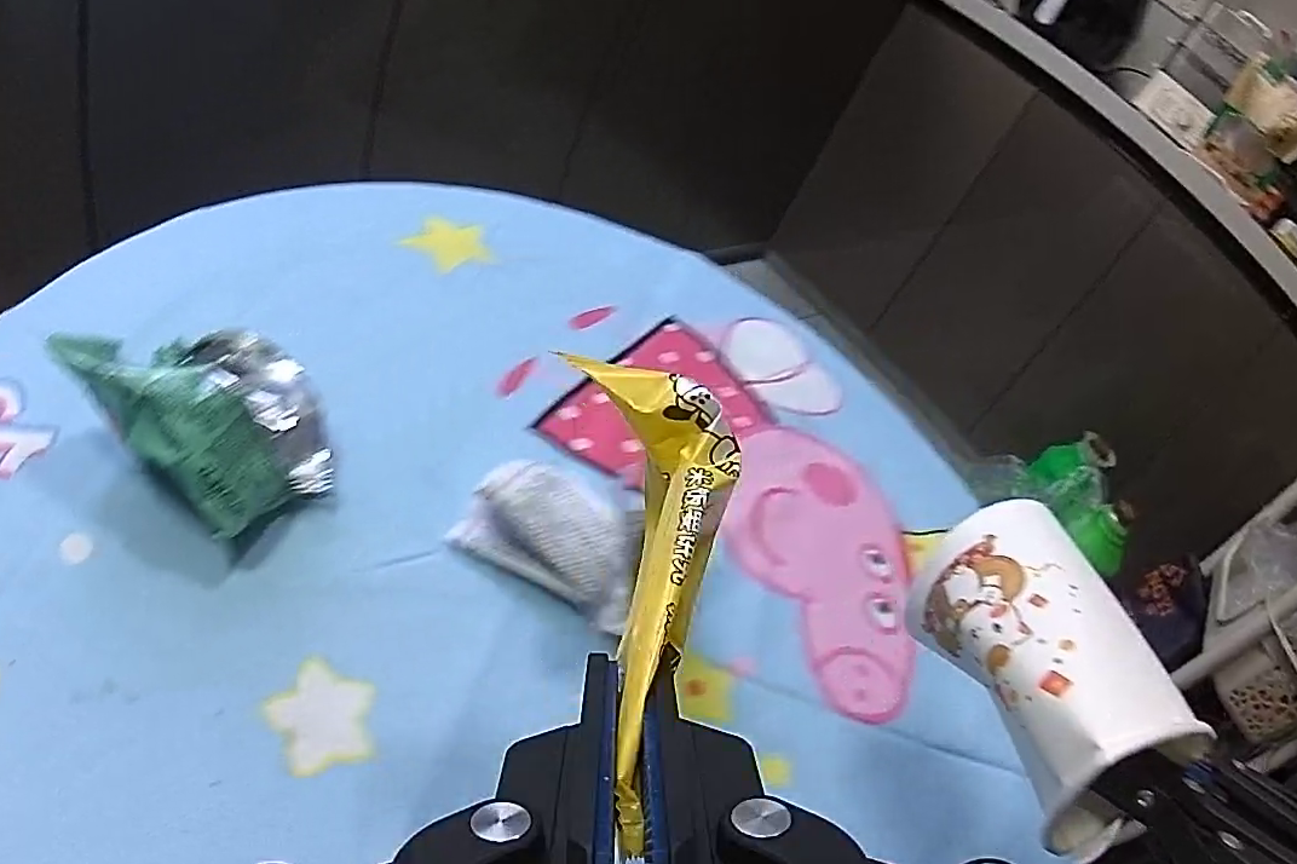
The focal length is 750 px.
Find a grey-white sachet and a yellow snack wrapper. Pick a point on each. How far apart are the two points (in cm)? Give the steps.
Grey-white sachet: pixel (543, 535), depth ≈ 26.5 cm
Yellow snack wrapper: pixel (676, 511), depth ≈ 13.1 cm
Difference across the image ≈ 4.0 cm
Depth difference = 26.5 − 13.1 = 13.4 cm
Total distance = √(difference across the image² + depth difference²) = √(4.0² + 13.4²) = 14.0 cm
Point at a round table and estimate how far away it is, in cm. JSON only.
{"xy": [78, 777], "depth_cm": 17.4}
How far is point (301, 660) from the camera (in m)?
0.23
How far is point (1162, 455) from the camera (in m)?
1.14
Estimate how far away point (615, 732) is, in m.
0.10
